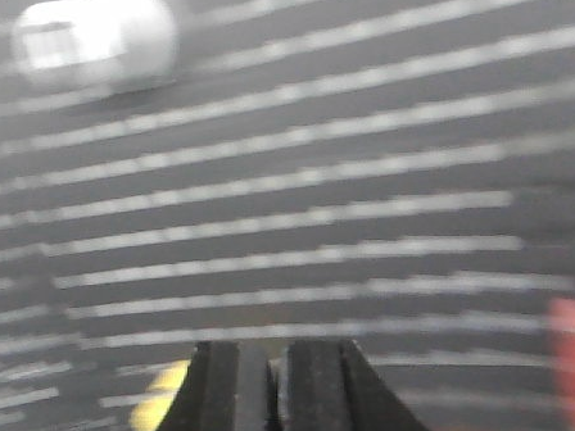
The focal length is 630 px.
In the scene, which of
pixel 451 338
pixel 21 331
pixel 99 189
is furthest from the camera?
pixel 21 331

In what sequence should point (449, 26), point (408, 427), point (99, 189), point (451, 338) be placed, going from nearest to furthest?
point (408, 427) → point (449, 26) → point (451, 338) → point (99, 189)

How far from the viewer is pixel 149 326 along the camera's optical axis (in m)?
0.320

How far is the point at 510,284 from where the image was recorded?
243 millimetres

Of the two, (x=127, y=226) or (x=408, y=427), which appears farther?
(x=127, y=226)

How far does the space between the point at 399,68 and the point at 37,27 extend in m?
0.156

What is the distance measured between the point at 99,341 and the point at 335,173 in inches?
6.50

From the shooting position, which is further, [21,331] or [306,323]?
[21,331]

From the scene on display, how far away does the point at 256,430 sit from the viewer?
0.279 ft

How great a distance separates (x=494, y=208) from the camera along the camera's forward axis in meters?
0.237

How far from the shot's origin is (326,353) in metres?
0.105

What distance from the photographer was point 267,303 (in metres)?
0.290

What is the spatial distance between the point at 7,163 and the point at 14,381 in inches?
4.98

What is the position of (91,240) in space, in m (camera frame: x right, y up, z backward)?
(-0.098, -0.013, -0.317)

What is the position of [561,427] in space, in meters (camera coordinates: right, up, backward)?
(0.107, -0.083, -0.253)

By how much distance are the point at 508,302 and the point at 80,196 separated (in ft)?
0.663

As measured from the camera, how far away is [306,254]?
10.83 inches

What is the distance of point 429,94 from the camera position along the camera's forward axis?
0.771 feet

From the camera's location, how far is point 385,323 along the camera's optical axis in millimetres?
270

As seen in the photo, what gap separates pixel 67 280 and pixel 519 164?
0.749 feet

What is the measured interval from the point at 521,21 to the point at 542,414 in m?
0.151

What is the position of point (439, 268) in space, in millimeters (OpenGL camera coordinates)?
(60, -21, -253)

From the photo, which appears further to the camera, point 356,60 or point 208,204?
point 208,204
